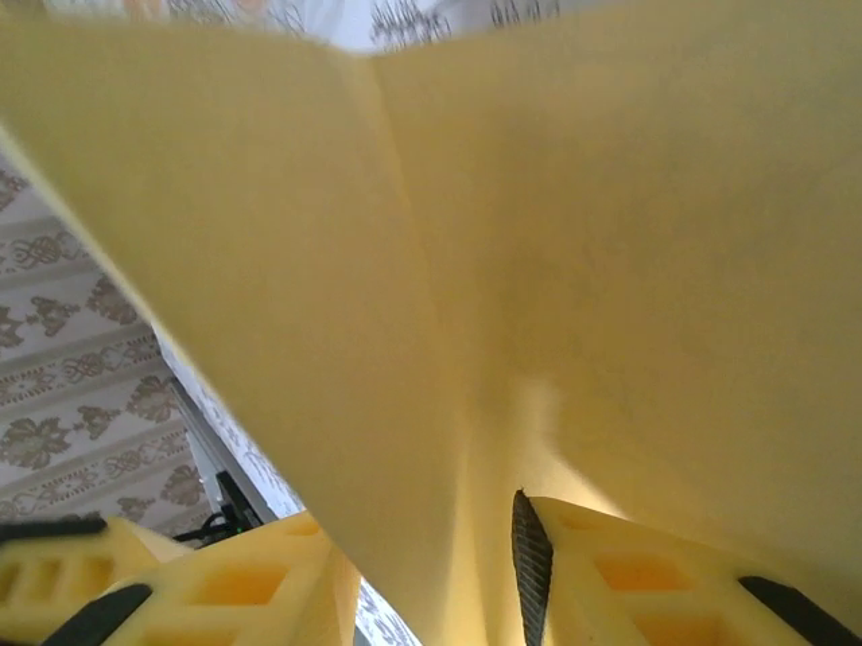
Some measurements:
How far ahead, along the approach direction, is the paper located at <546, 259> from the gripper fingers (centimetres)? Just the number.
1.6

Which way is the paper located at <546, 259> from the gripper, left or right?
right

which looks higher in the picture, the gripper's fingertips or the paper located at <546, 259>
the paper located at <546, 259>

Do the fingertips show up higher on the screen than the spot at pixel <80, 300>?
no

